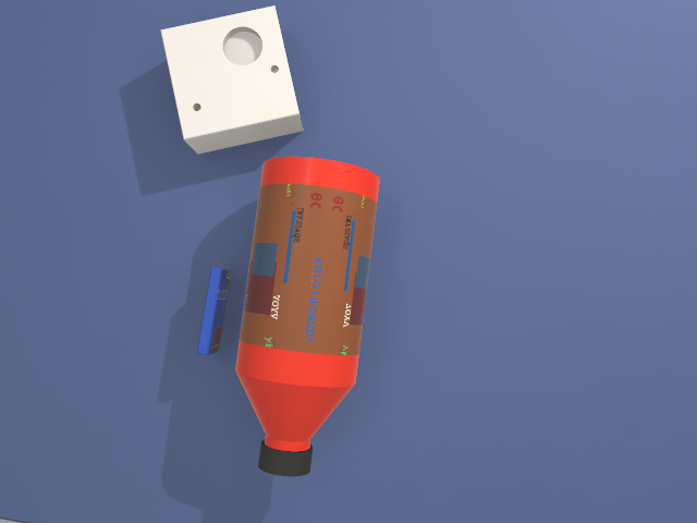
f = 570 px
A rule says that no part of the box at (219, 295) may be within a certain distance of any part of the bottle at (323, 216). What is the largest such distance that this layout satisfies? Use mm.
17

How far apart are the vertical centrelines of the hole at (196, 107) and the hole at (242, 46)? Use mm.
47

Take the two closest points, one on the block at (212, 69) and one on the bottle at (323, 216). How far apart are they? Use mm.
27

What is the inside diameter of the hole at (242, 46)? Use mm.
24

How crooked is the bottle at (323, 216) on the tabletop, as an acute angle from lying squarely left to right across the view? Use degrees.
83

